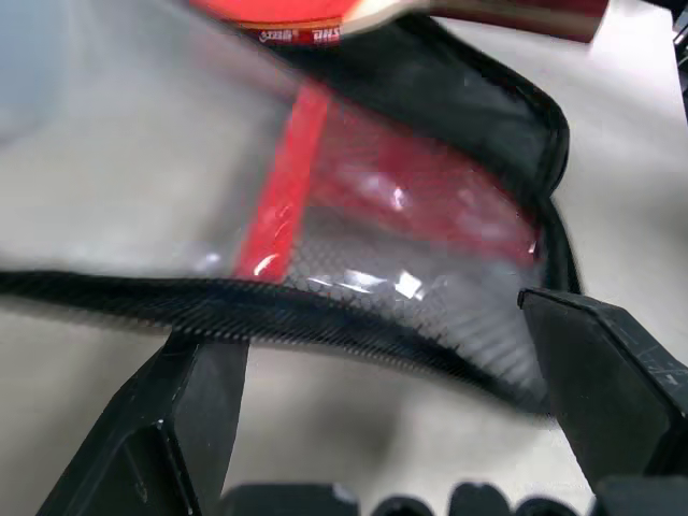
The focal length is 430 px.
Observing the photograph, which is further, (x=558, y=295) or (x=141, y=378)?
(x=558, y=295)

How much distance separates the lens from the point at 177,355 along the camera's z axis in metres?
0.070

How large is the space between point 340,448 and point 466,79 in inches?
8.52

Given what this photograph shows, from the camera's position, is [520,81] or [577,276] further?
[520,81]

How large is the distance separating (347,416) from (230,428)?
43mm

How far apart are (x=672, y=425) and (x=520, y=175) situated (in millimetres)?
145

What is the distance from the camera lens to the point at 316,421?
11.4cm

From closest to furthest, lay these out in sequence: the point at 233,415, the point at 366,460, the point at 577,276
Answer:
the point at 233,415 < the point at 366,460 < the point at 577,276

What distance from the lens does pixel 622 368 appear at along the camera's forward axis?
67mm

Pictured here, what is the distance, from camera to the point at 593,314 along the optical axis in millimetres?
76

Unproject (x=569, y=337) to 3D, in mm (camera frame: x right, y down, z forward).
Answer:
(44, 15, 83)

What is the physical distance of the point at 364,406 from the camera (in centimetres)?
11.9

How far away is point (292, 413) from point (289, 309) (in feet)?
0.142

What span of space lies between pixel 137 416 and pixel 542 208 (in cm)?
16.8

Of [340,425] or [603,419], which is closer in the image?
[603,419]

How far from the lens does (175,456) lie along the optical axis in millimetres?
62

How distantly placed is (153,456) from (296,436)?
5.5 centimetres

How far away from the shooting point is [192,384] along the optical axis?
68 millimetres

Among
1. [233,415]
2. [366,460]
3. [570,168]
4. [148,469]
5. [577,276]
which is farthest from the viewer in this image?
[570,168]

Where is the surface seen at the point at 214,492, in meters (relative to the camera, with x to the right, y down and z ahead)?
(-0.023, 0.041, 0.073)

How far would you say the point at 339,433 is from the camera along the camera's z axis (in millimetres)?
114

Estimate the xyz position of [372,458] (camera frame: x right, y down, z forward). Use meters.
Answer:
(0.008, 0.053, 0.113)

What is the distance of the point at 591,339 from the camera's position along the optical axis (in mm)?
75
